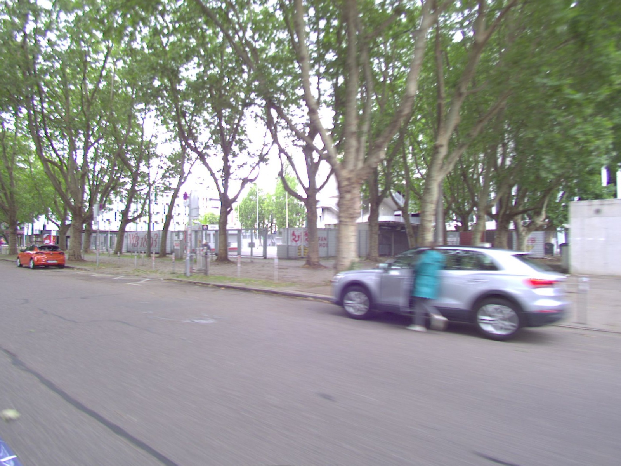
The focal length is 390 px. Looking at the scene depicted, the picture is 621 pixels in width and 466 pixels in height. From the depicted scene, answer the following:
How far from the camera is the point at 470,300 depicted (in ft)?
22.6

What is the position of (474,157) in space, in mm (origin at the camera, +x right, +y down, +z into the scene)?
(18038, -8198, 44313)

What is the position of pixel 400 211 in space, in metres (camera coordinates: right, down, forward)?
(7.71, -1.80, 34.22)

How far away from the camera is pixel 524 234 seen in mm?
35257

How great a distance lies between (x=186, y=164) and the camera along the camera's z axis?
3652 centimetres

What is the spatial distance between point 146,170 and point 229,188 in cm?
1853

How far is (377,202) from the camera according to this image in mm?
72467

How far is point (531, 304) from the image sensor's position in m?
6.42

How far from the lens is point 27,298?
32.3 ft

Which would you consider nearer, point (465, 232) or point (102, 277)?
point (102, 277)

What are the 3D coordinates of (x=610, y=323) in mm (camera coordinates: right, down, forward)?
(6403, 1888, 8793)

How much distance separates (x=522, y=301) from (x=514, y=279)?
1.17 ft

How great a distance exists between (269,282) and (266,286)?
2046 millimetres

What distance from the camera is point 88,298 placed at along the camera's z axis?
10.2 meters

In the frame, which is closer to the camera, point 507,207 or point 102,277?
point 102,277

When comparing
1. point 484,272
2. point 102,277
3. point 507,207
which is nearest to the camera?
point 484,272

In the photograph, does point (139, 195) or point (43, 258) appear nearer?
point (43, 258)

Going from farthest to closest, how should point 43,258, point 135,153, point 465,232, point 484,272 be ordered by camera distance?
point 465,232 > point 135,153 > point 43,258 > point 484,272

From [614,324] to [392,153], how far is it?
19.6 meters

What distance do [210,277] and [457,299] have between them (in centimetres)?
1262

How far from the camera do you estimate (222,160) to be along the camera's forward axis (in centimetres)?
3159

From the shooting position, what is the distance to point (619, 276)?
1872 cm

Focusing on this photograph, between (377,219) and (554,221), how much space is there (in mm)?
35300
